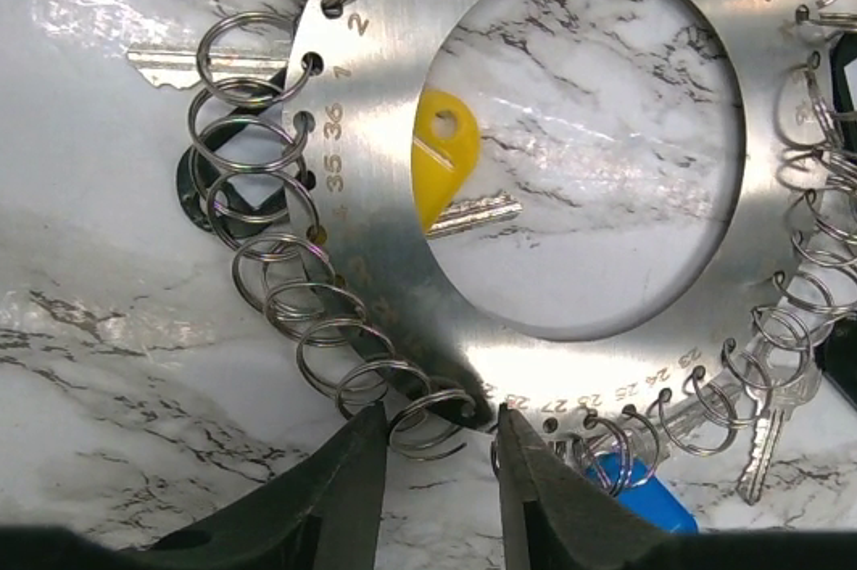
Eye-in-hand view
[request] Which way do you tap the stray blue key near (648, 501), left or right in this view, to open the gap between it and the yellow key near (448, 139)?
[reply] Right
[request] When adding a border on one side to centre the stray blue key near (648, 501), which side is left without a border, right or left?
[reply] Left
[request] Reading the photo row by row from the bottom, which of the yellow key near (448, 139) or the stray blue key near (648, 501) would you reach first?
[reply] The stray blue key
